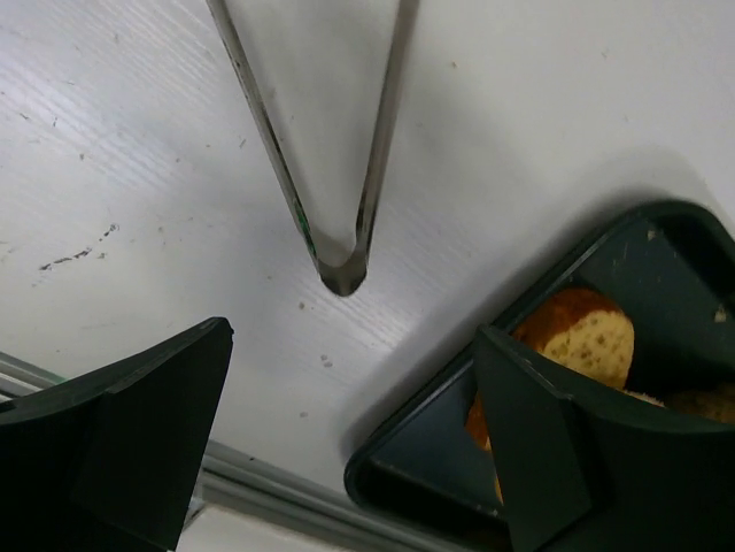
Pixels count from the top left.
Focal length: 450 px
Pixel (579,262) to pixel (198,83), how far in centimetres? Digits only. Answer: 17.7
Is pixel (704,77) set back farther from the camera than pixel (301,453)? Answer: No
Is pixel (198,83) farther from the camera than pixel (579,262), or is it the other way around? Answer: pixel (579,262)
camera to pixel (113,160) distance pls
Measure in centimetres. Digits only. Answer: 17.0
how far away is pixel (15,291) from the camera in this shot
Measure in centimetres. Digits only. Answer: 19.1
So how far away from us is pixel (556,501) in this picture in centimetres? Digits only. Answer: 8.3
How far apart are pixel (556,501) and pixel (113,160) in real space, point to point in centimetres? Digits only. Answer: 18.0
